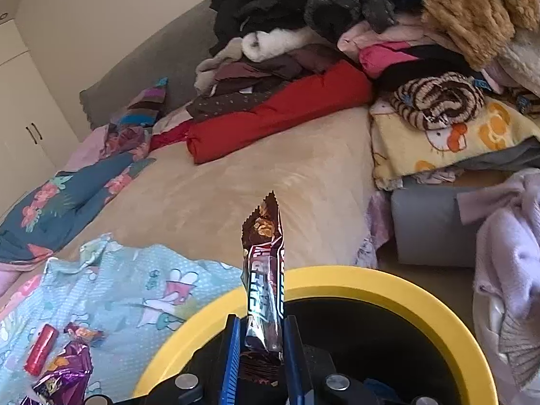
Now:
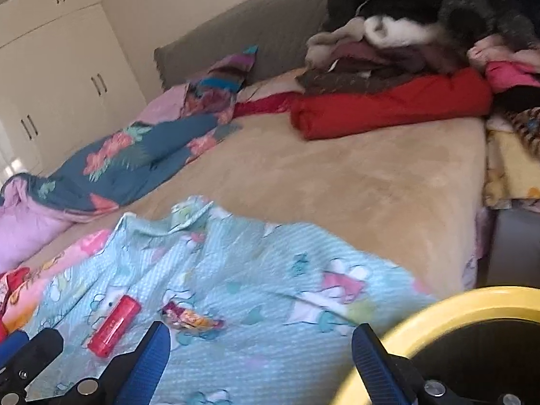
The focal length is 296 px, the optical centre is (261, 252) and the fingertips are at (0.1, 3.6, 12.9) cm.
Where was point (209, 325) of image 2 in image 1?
[95, 336]
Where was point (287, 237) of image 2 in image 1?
[145, 258]
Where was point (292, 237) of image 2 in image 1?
[148, 258]
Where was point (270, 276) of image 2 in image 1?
[135, 292]
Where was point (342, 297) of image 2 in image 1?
[177, 300]
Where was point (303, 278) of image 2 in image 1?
[154, 289]
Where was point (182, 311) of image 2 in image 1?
[77, 329]
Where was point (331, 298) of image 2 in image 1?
[167, 302]
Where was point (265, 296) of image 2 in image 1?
[129, 308]
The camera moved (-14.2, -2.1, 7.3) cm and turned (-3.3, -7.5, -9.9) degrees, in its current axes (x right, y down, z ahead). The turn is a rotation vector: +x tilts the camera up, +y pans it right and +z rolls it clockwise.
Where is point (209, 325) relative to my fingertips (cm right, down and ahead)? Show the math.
Same point in image 1: (95, 336)
Lens distortion: too large to triangulate
Depth ~ 31.0 cm
Right of the camera ~ -5.6 cm
Down from the camera ~ 7.9 cm
From the fingertips = (right, down, depth) - fingertips = (-5.6, 7.9, 31.0) - (0.1, 3.6, 12.9) = (-5.7, 4.3, 18.1) cm
Is that point where the fingertips would close? no
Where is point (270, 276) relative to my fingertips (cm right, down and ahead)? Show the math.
Same point in image 1: (135, 292)
Lens distortion: too large to triangulate
Depth ~ 33.3 cm
Right of the camera = (x - centre x) * depth / focal length = (270 - 261) * 33.3 / 296 = 1.0 cm
Down from the camera = (y - centre y) * depth / focal length = (276 - 252) * 33.3 / 296 = 2.7 cm
From the fingertips = (right, down, depth) - fingertips = (1.0, 2.7, 33.3) - (0.1, 3.6, 12.9) = (0.9, -0.9, 20.4) cm
Is that point where the fingertips would close? no
